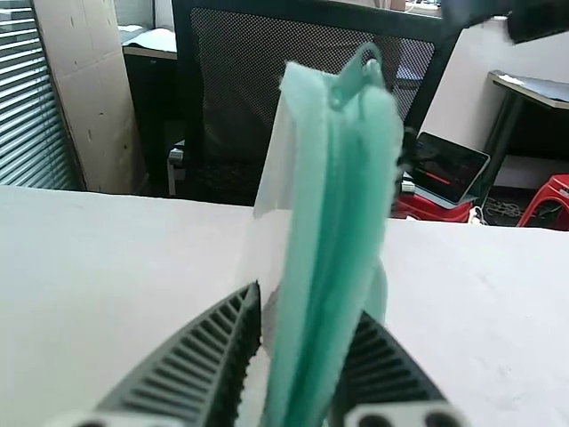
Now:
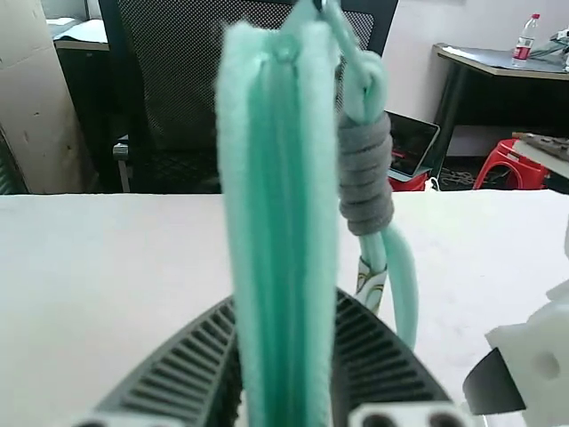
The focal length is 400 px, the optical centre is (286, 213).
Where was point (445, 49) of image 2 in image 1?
[502, 77]
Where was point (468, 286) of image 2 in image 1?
[515, 327]
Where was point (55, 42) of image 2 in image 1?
[123, 48]
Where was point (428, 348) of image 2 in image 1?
[468, 387]
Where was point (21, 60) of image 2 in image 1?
[92, 62]
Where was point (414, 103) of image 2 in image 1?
[464, 130]
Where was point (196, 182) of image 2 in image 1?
[243, 192]
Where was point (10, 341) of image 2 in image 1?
[73, 329]
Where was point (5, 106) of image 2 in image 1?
[74, 104]
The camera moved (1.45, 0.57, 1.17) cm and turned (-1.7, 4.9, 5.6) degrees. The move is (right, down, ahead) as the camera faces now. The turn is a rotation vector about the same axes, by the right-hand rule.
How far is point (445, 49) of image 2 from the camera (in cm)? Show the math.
Same point in image 1: (502, 77)
Lens distortion: small
With the camera's turn undone = (502, 77) rotated by (1.7, -4.9, -5.6) degrees = (448, 51)
Disparity in x = 448 − 445 = 3 px, too small to triangulate
Depth by eye ≈ 179.2 cm
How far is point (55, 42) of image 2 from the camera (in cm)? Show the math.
Same point in image 1: (123, 48)
Lens distortion: small
With the camera's turn undone = (123, 48) rotated by (1.7, -4.9, -5.6) degrees = (62, 46)
Disparity in x = 62 − 55 = 7 px, too small to triangulate
Depth by eye ≈ 104.7 cm
